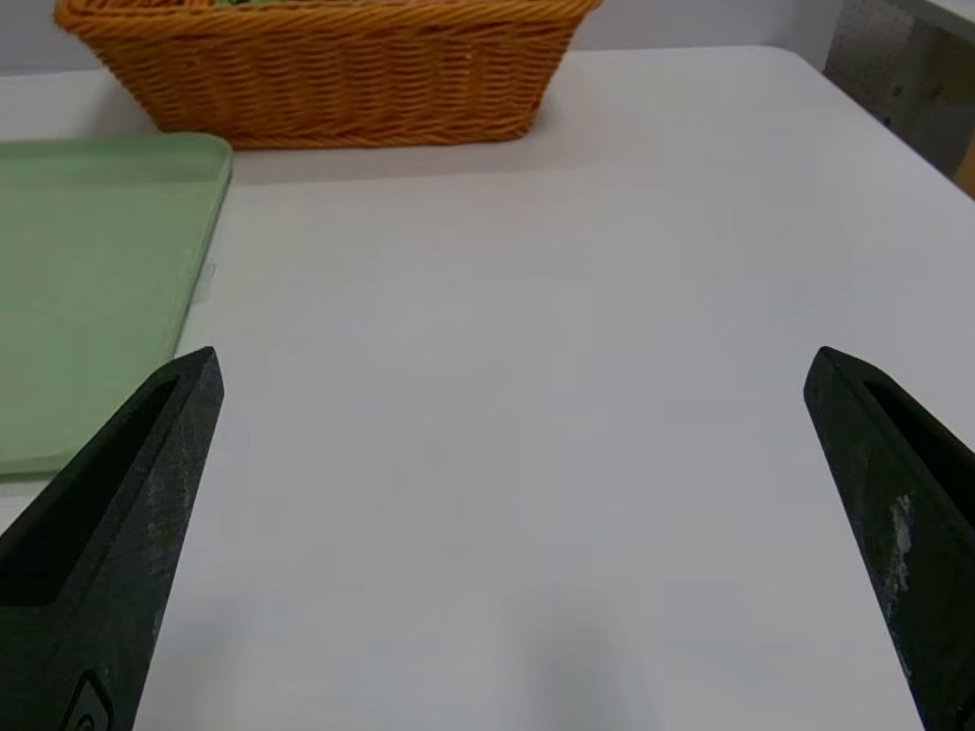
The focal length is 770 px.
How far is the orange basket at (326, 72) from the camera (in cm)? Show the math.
Physical size ≈ 24.3 cm
Edges: (103, 62), (558, 62)
Size in pixels = 558 - 103 = 455 px
Distance = focal length × physical size / size in pixels = 770 × 24.3 / 455 = 41.1 cm
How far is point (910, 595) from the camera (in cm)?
8.9
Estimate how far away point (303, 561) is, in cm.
23.5
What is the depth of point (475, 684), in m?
0.205
